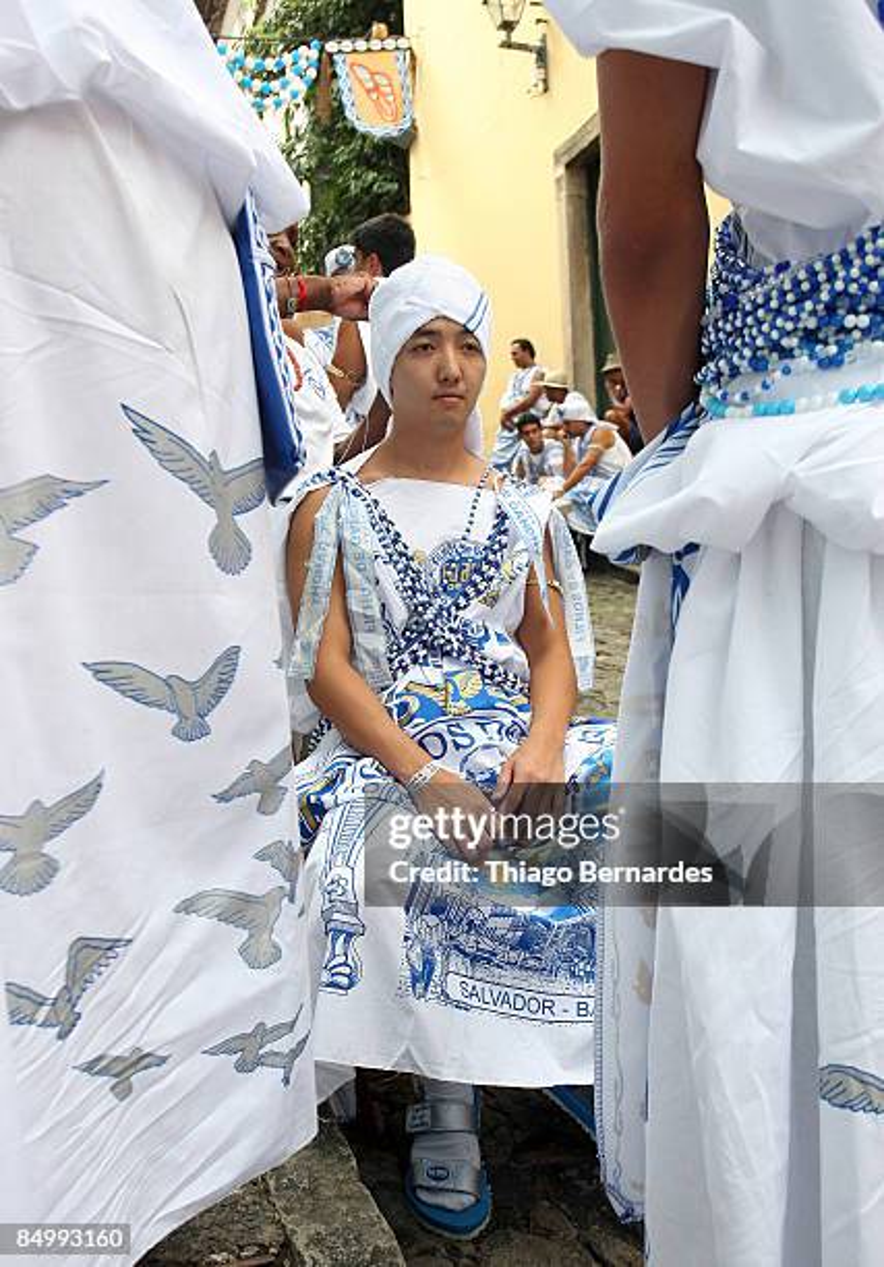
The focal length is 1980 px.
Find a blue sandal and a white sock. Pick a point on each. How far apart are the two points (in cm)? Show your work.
Blue sandal: pixel (448, 1172), depth ≈ 244.4 cm
White sock: pixel (448, 1143), depth ≈ 245.9 cm
Difference in the image plane ≈ 3.2 cm
Depth difference = 245.9 − 244.4 = 1.5 cm
Total distance = √(difference in the image plane² + depth difference²) = √(3.2² + 1.5²) = 3.5 cm
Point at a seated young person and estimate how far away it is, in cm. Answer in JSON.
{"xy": [437, 729], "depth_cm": 260.8}
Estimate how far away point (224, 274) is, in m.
1.966
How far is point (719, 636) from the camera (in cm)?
179.2
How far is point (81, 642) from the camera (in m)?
1.855
